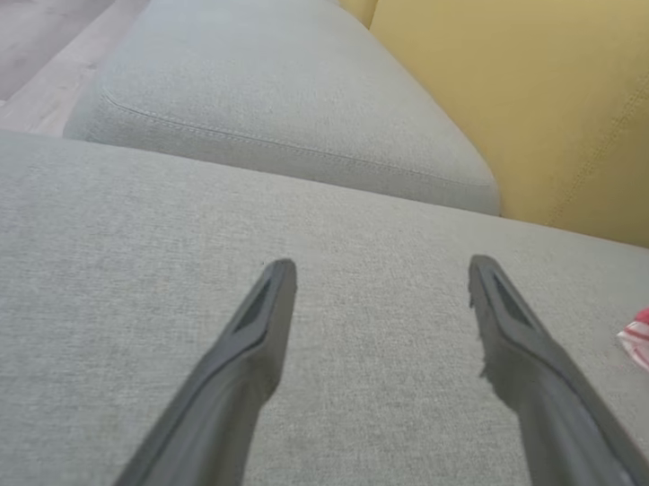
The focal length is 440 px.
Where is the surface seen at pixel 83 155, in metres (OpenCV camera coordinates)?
(-0.163, -0.060, 0.317)

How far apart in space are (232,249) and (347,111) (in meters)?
0.372

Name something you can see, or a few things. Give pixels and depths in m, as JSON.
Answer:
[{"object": "yellow backrest", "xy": [576, 72], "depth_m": 0.563}]

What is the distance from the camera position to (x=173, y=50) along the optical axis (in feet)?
1.878

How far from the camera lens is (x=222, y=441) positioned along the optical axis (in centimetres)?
6.7

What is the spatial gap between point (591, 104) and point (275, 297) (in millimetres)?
606

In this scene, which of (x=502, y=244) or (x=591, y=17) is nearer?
(x=502, y=244)

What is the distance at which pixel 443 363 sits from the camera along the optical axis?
0.224 metres

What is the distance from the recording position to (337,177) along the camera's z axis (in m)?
0.528

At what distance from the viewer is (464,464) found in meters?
0.182

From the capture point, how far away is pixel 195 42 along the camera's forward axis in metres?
0.608

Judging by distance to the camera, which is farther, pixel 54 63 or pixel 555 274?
pixel 54 63

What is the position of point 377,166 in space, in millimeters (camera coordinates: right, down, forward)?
(67, -96, 541)

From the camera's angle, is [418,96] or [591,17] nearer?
[591,17]

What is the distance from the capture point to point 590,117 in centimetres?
53.9

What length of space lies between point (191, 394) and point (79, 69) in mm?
1474

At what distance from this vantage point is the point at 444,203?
0.578 meters

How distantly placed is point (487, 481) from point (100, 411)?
0.154 meters
